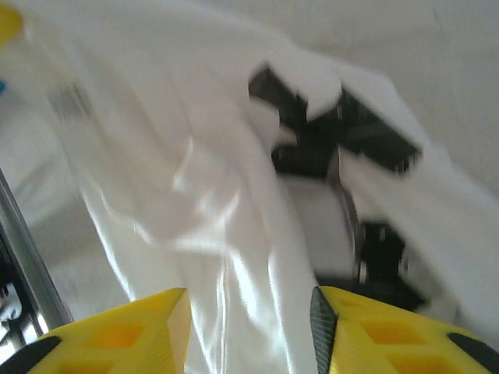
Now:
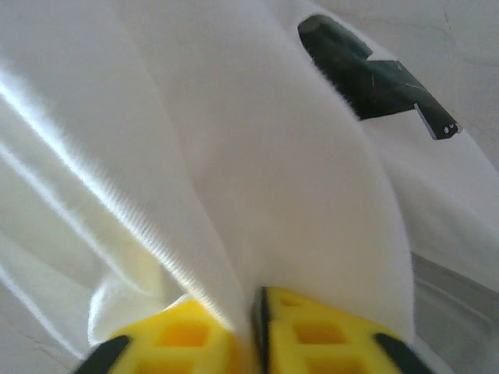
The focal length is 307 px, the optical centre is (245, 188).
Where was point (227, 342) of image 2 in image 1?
on the gripper
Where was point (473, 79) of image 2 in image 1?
[478, 76]
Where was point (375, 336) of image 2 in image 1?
on the gripper
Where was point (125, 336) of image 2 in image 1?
on the gripper
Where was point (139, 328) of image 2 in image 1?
on the gripper
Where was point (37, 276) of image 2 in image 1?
hidden
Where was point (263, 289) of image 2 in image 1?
on the gripper
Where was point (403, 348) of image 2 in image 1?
on the gripper
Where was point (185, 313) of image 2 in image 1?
on the gripper
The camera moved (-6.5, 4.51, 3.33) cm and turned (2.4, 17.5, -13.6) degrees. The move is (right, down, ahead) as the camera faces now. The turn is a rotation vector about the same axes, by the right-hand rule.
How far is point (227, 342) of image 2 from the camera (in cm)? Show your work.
Match in image 1: it moves with the camera, so can't triangulate
Estimated depth: about 6.2 cm
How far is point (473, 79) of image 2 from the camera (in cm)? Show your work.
Match in image 1: (478, 76)
Lens distortion: small
Without the rotation = (478, 76) rotated by (-2.4, -17.5, 13.6) degrees = (368, 145)
Shift in x = 368 - 473 = -105 px
Pixels from centre = 368 - 245 = 123 px
Depth = (focal length * move right - pixels from centre * move ahead) / shift = (307 * (-6.5) - 123 * 3.33) / (-105) = (-1995.5 - 409.59) / (-105) = -2405.09 / (-105) = 22.9 cm
